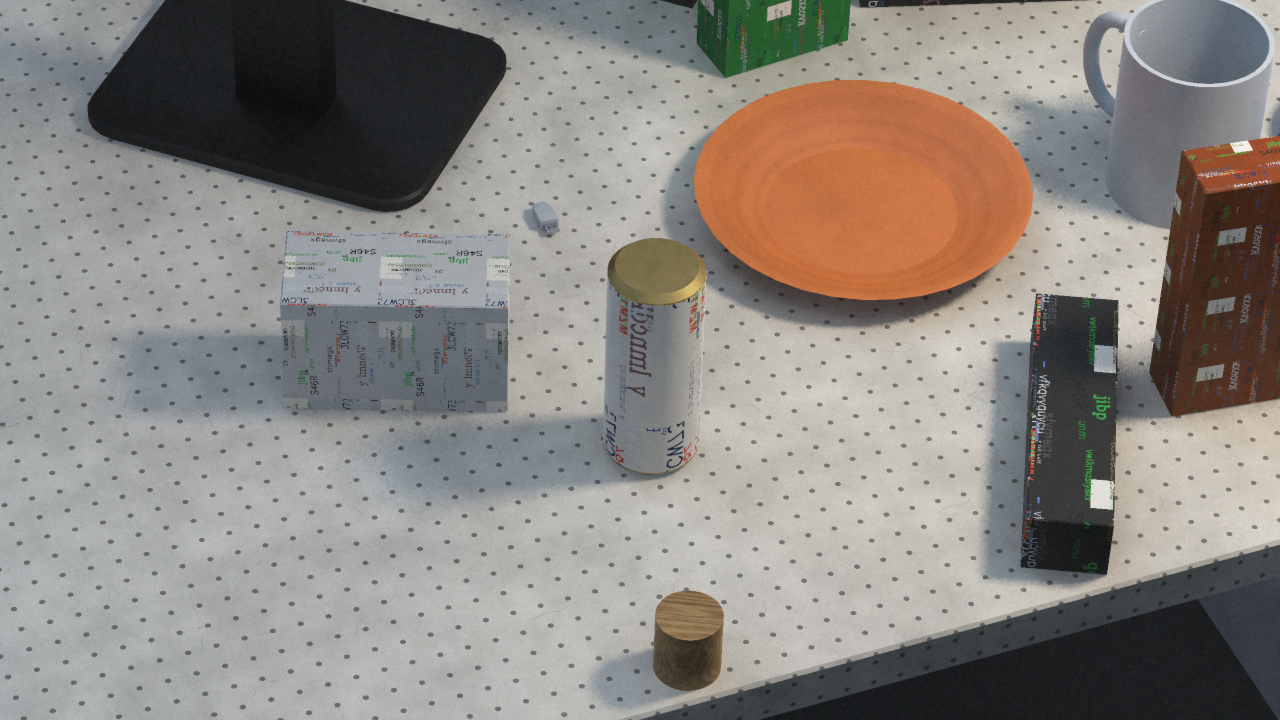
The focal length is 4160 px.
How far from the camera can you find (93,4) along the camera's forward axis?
2588 mm

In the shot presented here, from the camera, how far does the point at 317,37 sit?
2.45m

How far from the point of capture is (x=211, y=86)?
2515 mm

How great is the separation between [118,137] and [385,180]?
0.17 m

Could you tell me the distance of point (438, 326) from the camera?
228.2cm

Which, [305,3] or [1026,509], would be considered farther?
[305,3]

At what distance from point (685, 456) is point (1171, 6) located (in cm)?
41.9

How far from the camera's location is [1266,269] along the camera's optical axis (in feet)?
7.46

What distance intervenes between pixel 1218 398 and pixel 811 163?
0.30 metres

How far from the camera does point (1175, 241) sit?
228.3cm

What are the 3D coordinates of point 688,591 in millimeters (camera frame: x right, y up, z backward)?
(25, -121, -2174)

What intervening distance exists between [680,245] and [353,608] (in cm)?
26.1

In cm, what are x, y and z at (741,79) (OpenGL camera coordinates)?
(6.2, 17.2, -254.9)

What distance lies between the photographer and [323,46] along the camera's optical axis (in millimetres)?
2466

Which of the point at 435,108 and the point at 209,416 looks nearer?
the point at 209,416

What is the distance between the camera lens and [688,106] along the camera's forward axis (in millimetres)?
2528
